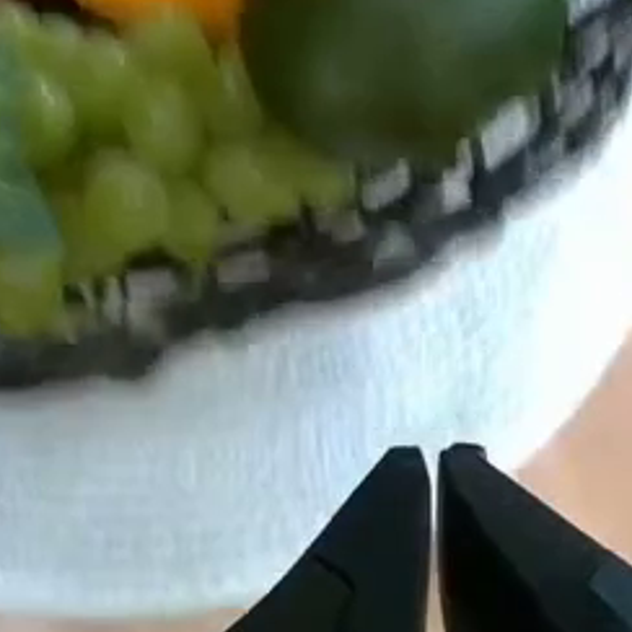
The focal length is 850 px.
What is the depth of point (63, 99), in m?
0.17
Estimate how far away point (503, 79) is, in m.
0.17
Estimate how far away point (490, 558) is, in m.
0.08
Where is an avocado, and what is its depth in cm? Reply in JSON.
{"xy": [405, 9], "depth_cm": 16.0}
